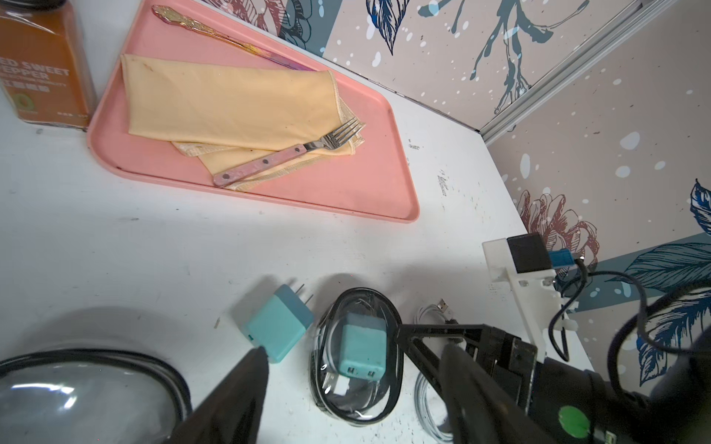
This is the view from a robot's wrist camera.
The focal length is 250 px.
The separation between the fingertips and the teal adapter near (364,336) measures 135 millimetres.
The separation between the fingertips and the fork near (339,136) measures 317 millimetres.
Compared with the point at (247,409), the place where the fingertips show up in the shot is higher.
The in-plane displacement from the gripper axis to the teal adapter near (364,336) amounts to 9 millimetres to the right and 100 millimetres down.
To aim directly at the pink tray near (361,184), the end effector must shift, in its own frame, down.
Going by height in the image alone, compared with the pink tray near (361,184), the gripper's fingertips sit lower.
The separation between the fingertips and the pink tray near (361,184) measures 287 millimetres.
